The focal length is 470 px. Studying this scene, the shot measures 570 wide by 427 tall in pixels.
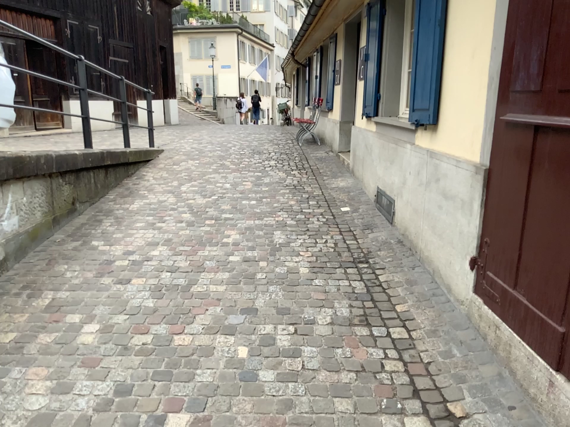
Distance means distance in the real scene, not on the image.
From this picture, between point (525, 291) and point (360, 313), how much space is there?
1.08 meters

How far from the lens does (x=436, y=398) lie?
6.99 ft

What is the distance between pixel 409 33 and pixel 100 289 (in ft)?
9.30

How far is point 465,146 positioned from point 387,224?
5.96 ft

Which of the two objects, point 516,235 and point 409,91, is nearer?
point 516,235

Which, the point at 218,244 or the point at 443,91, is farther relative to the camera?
the point at 218,244

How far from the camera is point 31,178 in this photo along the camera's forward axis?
3.84 m

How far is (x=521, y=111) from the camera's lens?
80.1 inches

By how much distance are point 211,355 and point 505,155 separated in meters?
1.75

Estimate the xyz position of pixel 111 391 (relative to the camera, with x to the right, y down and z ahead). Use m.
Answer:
(-0.78, 0.82, 2.15)

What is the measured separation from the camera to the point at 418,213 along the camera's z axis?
11.0 feet

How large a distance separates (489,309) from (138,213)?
3.54 m

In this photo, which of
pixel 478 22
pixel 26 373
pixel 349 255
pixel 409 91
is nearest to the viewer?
pixel 26 373

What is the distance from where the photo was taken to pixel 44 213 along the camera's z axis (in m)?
3.99

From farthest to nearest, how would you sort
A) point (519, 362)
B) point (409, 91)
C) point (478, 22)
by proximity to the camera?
point (409, 91) → point (478, 22) → point (519, 362)

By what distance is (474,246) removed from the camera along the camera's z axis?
2.47m

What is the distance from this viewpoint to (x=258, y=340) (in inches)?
102

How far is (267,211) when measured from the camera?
4.98 meters

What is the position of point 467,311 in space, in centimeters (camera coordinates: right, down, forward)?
(103, 54, 258)

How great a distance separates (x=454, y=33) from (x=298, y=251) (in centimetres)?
198

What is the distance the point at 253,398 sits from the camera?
212 centimetres

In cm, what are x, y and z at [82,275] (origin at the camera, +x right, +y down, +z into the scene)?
(-141, 44, 334)
